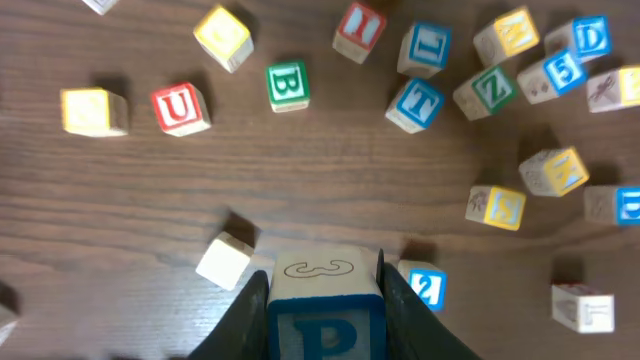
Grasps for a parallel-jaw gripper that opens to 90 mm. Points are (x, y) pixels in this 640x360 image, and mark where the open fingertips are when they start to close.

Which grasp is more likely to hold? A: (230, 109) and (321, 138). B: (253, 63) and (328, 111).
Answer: B

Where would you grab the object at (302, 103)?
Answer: [[256, 96], [319, 86]]

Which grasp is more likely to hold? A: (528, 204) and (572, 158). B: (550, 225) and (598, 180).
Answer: A

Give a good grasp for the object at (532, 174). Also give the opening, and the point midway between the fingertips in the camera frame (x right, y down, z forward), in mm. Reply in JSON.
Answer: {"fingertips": [[518, 199], [565, 141]], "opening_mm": 67, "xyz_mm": [197, -7, 282]}

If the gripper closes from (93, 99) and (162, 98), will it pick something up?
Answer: No

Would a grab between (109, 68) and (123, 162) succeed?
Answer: Yes

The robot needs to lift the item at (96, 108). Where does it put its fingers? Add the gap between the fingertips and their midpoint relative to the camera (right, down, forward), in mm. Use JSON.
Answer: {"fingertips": [[96, 150], [112, 82]], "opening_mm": 55, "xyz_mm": [-167, -49, 253]}

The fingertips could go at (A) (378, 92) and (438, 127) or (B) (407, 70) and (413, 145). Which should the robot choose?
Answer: A

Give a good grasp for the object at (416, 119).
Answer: [[383, 91], [435, 126]]

